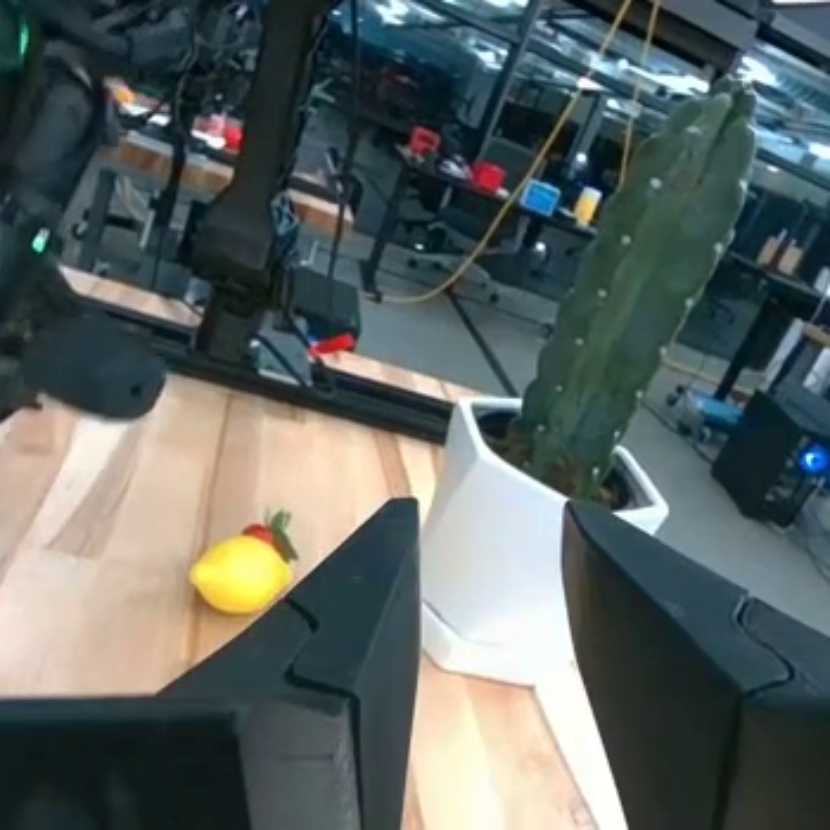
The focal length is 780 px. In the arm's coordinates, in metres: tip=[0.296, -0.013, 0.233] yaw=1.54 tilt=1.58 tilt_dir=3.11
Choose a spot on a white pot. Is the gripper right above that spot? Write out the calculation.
White pot: at (492, 541)
Where the gripper would land: below the picture
Error right in the picture ≈ 0.083 m
Error up in the picture ≈ 0.296 m
Picture right, in the arm's axes = (cos(yaw), sin(yaw)) = (cos(1.54), sin(1.54)) = (0.031, 1.000)
Picture up, in the arm's axes = (-sin(yaw), cos(yaw)) = (-1.000, 0.031)
Move = error right × picture right + error up × picture up = 0.083 × (0.031, 1.000) + 0.296 × (-1.000, 0.031) = (-0.293, 0.092) m
Goal = tip + move = (0.296, -0.013) + (-0.293, 0.092) = (0.003, 0.079) m
Length of the move = √((-0.293)² + 0.092²) = 0.307 m
Lined up (within 0.02 m)? 0.307 ≥ 0.02, so no
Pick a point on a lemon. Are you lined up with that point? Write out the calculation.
Lemon: at (243, 572)
Where the gripper would land: below the picture
Error right in the picture ≈ -0.045 m
Error up in the picture ≈ 0.277 m
Picture right, in the arm's axes = (cos(yaw), sin(yaw)) = (cos(1.54), sin(1.54)) = (0.031, 1.000)
Picture up, in the arm's axes = (-sin(yaw), cos(yaw)) = (-1.000, 0.031)
Move = error right × picture right + error up × picture up = -0.045 × (0.031, 1.000) + 0.277 × (-1.000, 0.031) = (-0.278, -0.036) m
Goal = tip + move = (0.296, -0.013) + (-0.278, -0.036) = (0.018, -0.049) m
Length of the move = √((-0.278)² + (-0.036)²) = 0.280 m
Lined up (within 0.02 m)? 0.280 ≥ 0.02, so no
